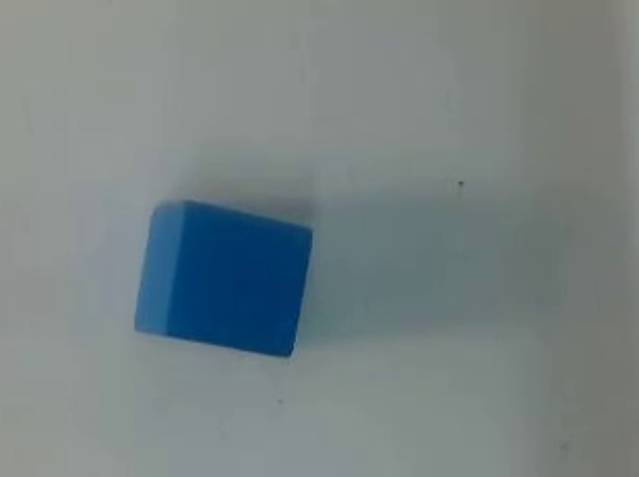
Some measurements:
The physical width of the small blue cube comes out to 36 millimeters.
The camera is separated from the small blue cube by 267 millimeters.
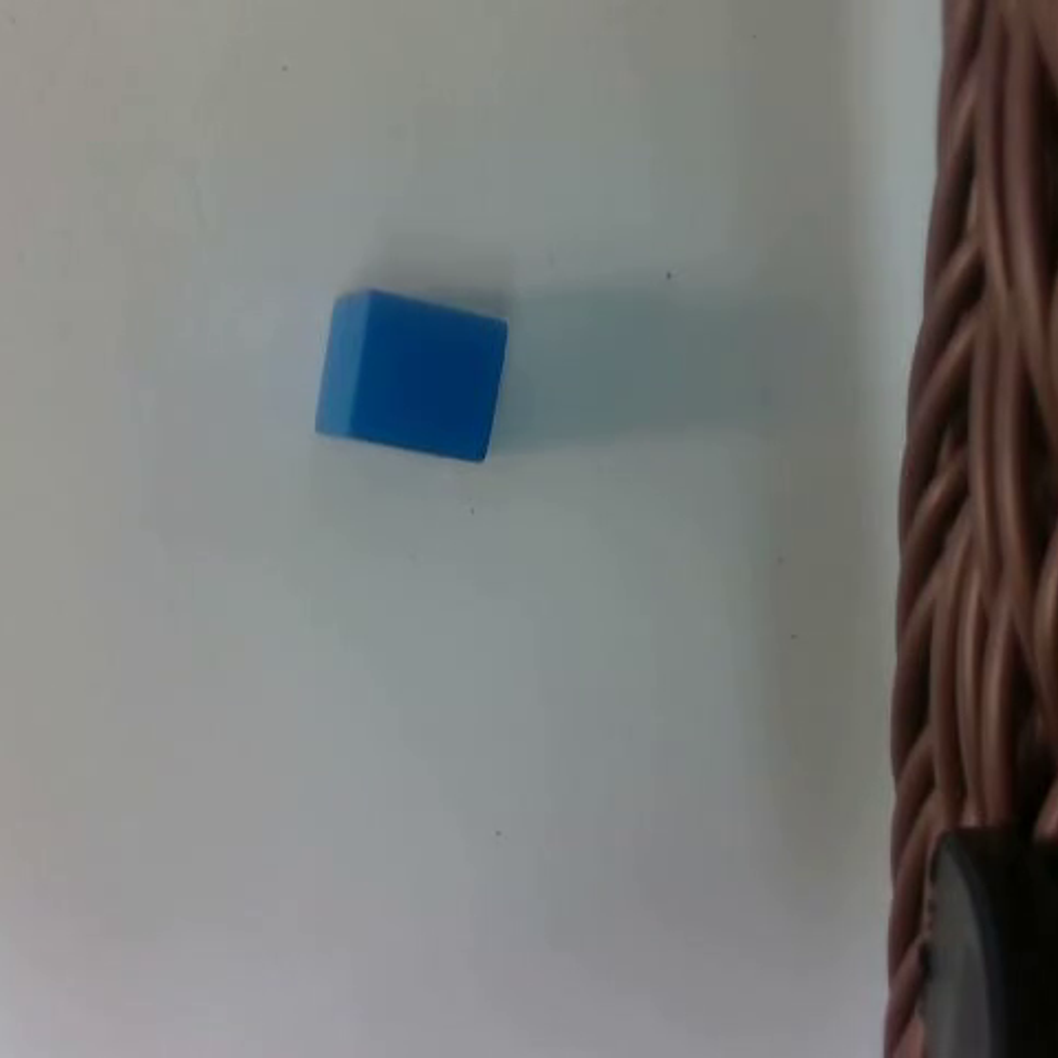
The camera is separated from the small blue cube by 263 millimeters.
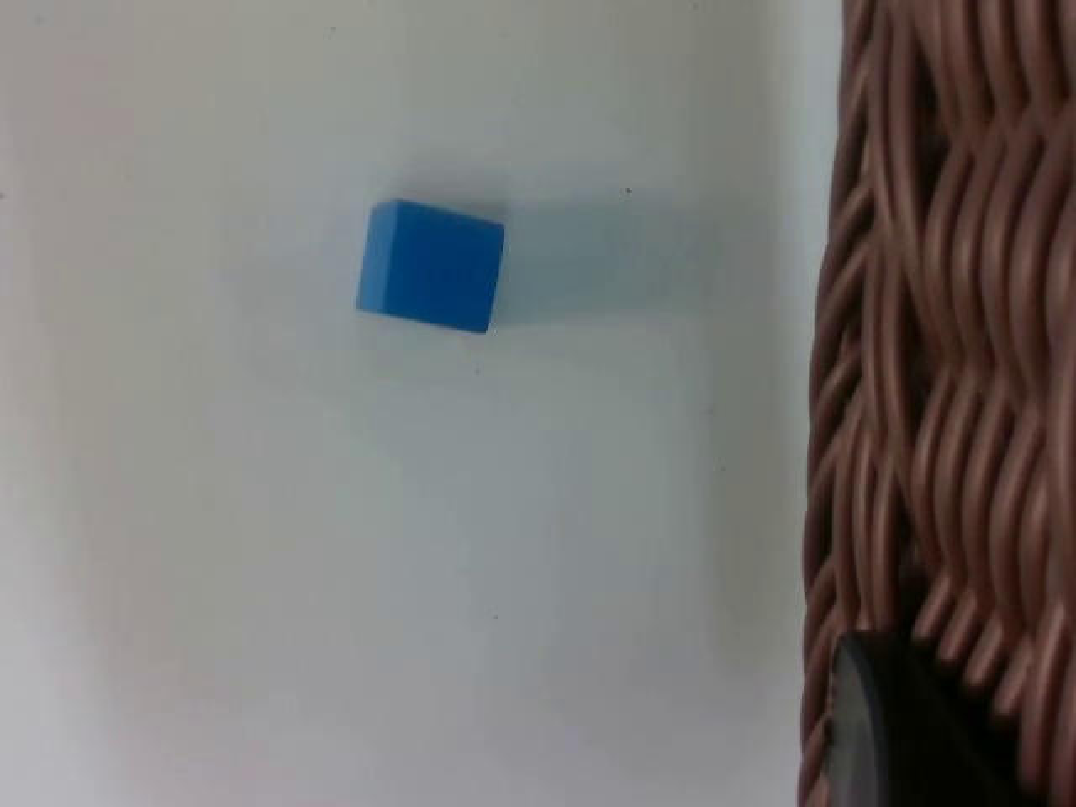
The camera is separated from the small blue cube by 261 millimeters.
